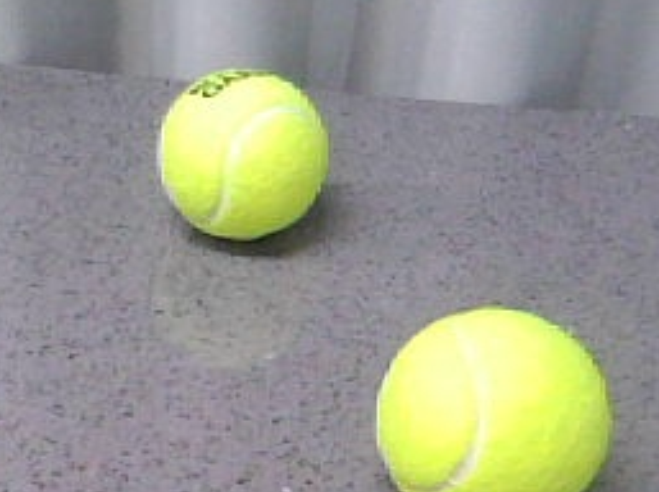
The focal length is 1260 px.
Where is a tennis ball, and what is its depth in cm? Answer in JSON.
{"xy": [491, 416], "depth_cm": 35.2}
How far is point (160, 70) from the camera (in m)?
0.670
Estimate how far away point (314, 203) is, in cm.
55.0
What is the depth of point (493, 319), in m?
0.371
